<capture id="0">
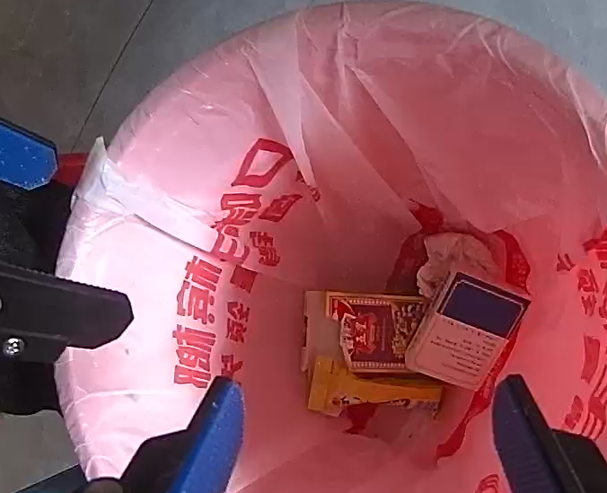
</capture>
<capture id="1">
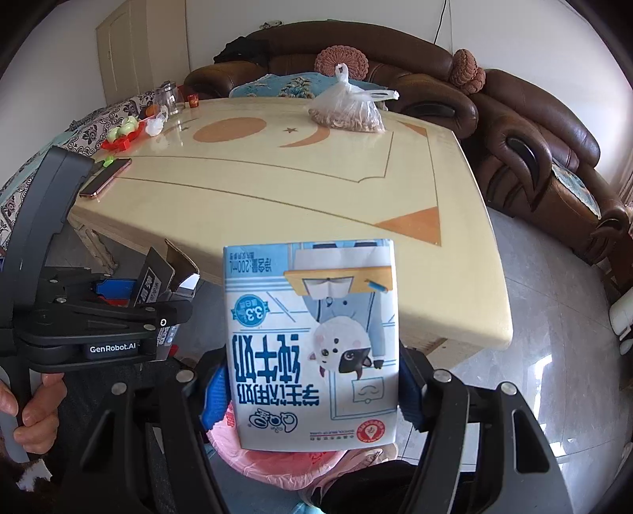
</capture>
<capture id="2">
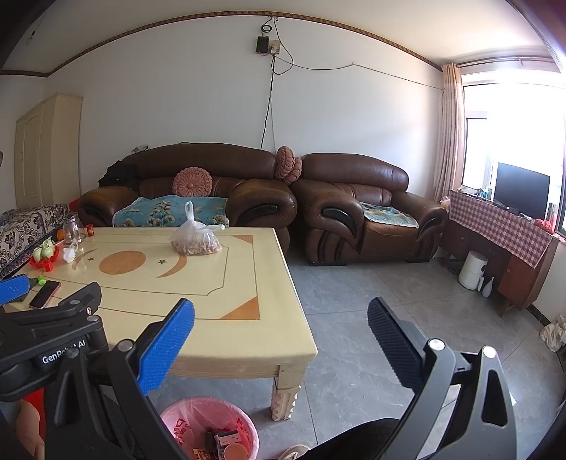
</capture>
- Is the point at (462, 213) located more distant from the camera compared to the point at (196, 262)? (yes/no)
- yes
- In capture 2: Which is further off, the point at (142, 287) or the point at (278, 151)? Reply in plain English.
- The point at (278, 151) is further.
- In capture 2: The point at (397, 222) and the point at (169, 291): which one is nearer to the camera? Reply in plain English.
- It looks like the point at (169, 291) is nearer.
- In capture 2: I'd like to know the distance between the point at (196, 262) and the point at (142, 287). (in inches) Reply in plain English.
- Around 8.8in, point to point.
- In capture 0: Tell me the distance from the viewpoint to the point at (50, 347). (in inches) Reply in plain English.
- Roughly 4.3in from the viewpoint.
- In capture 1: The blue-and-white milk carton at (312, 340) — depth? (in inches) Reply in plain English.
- 3.3in, roughly.
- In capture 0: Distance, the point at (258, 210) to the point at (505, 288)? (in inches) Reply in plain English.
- I get 7.2in.
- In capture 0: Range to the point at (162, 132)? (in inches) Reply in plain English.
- Somewhere near 9.5in.
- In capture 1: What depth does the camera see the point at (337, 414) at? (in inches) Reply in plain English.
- Roughly 3.2in from the viewpoint.
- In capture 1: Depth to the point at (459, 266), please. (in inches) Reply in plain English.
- Looks like 11.2in.
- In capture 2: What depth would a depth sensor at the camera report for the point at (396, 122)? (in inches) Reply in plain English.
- Estimated at 85.9in.
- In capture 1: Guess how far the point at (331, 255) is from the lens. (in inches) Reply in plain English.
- Its depth is about 3.4in.
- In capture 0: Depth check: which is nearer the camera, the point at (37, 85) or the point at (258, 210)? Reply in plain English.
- Going with the point at (258, 210).
